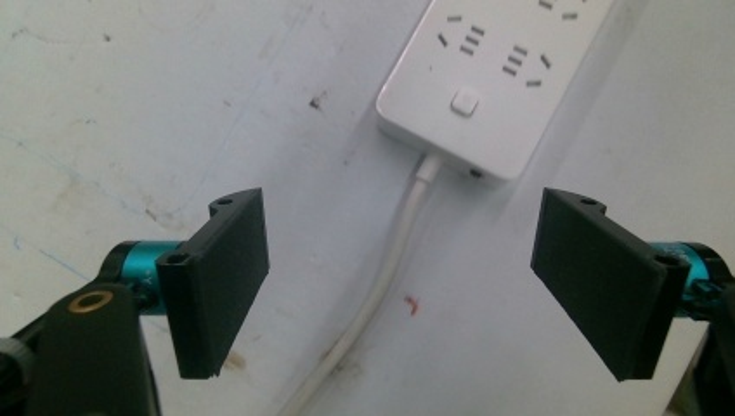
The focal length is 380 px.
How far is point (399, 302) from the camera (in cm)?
22.0
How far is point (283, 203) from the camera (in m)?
0.232
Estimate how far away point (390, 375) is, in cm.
21.6
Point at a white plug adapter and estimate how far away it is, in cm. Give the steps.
Location: (470, 96)
Edges: (420, 24), (561, 99)
Size in pixels = sqrt((561 - 420)**2 + (99 - 24)**2) = 160 px
True size ~ 8.5 cm
Depth = focal length * true size / size in pixels = 380 * 8.5 / 160 = 20.2 cm
